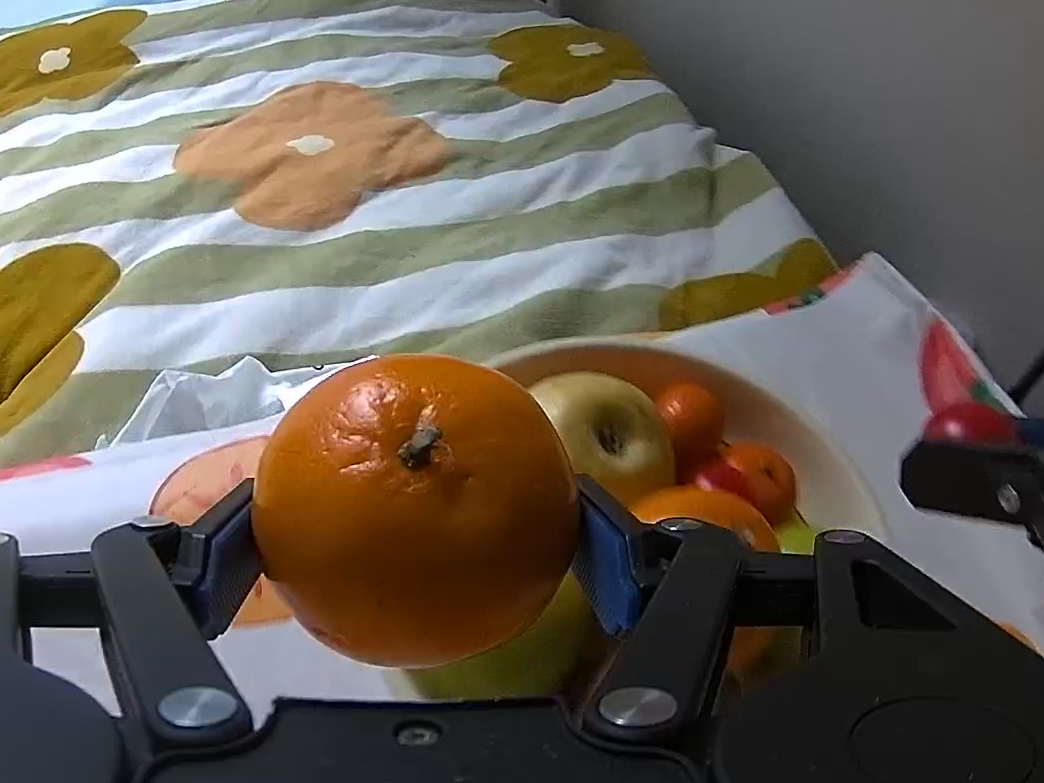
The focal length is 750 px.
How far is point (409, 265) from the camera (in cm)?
66.8
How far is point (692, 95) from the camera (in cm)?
108.8
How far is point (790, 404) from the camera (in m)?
0.28
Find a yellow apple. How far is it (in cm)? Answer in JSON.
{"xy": [611, 431], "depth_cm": 23.5}
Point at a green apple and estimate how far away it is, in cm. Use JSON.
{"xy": [539, 661], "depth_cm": 19.9}
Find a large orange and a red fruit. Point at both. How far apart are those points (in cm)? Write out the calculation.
Large orange: pixel (417, 516), depth ≈ 11.1 cm
Red fruit: pixel (967, 422), depth ≈ 15.4 cm
Gap in the image plane ≈ 14.3 cm
Depth gap = 15.4 − 11.1 = 4.3 cm
Distance = √(gap in the image plane² + depth gap²) = √(14.3² + 4.3²) = 14.9 cm
